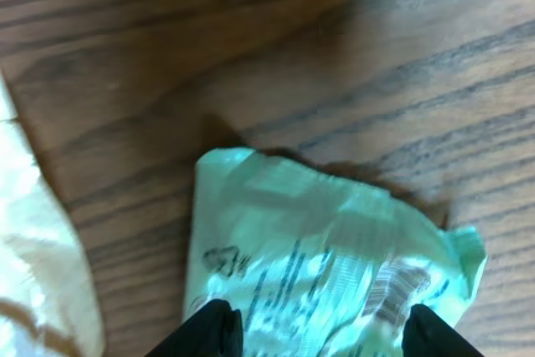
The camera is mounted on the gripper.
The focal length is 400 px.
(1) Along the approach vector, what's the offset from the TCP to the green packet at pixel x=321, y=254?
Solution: Roughly 12 mm ahead of the tips.
